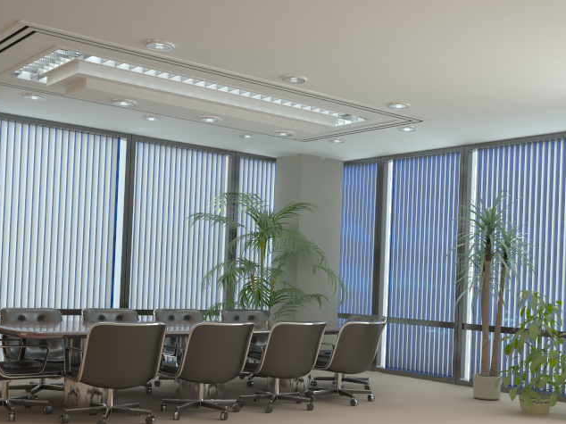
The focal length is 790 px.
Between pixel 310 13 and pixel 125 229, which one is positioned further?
pixel 125 229

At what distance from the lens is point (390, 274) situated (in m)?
11.0

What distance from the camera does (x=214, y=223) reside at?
10.4 metres

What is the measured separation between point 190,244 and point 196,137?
151 cm

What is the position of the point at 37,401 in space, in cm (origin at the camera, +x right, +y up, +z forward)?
(-211, -163, 681)

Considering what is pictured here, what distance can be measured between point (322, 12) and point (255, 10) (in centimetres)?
45

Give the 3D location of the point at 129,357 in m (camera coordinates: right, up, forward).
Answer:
(-1.23, -1.16, 6.31)

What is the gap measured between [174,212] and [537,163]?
15.7 ft

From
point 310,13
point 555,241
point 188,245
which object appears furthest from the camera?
point 188,245

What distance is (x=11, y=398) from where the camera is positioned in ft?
22.5

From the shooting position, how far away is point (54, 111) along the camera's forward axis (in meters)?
9.16

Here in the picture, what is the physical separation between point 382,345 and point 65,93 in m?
5.70

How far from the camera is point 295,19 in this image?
5.55m

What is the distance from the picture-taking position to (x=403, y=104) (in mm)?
7855

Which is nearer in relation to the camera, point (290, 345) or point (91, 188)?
point (290, 345)

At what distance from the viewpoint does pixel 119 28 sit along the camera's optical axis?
599 centimetres

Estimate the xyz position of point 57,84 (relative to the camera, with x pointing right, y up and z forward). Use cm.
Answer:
(-205, 115, 742)

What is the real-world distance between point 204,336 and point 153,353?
18.1 inches

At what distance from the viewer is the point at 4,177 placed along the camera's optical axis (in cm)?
951

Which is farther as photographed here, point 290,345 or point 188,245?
point 188,245

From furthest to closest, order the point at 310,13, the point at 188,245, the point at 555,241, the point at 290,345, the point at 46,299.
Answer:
the point at 188,245
the point at 46,299
the point at 555,241
the point at 290,345
the point at 310,13

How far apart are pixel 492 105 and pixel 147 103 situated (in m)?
3.35

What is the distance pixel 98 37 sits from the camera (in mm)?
6259
